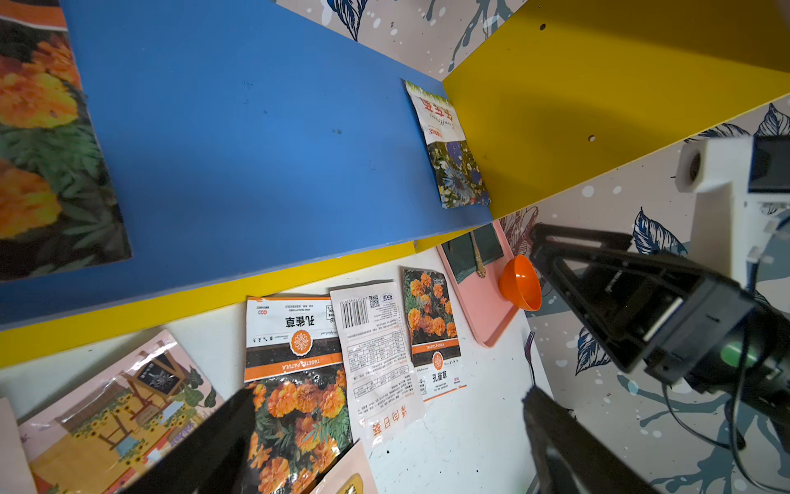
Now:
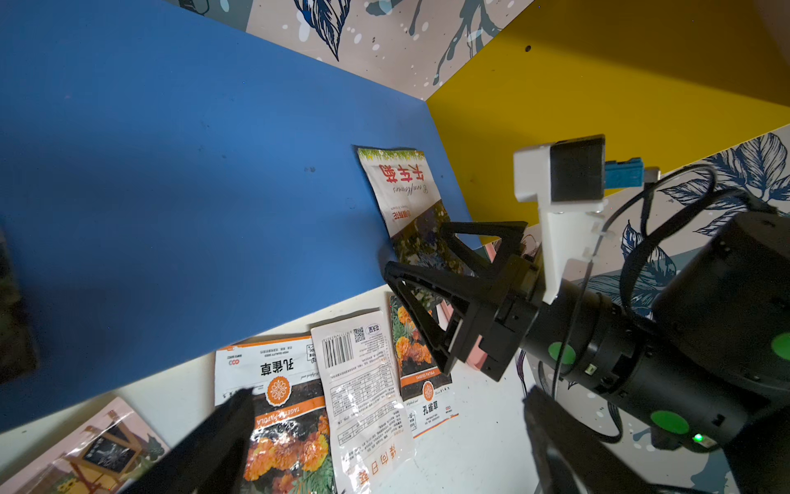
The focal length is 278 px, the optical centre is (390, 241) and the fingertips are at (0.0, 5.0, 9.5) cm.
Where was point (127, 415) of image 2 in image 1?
[173, 346]
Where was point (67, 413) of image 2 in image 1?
[124, 338]
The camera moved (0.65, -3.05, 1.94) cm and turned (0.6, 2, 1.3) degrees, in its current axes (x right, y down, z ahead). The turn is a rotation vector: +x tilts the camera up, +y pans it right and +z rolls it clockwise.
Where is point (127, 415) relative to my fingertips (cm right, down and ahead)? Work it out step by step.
Match in image 1: (173, 346)
Lens distortion: small
Without the rotation = (173, 346) rotated by (-0.6, -2, -1.3) degrees = (159, 358)
Disparity in y = 358 - 415 = -57 px
Pixels from centre = 358 - 241 = 117 px
Depth = (focal length * move down - pixels from centre * move ahead) / disparity = (278 * (-3.05) - 117 * 1.94) / (-57) = (-847.9 - 226.98) / (-57) = -1074.88 / (-57) = 18.9 cm
Right of the camera: about -17.9 cm
Down from the camera: about 11.1 cm
Offset = (right, down, depth) - fingertips = (-17.9, 11.1, 18.9) - (0.0, 5.0, 9.5) = (-17.9, 6.1, 9.4) cm
If I closed now, would that point be between the fingertips? no
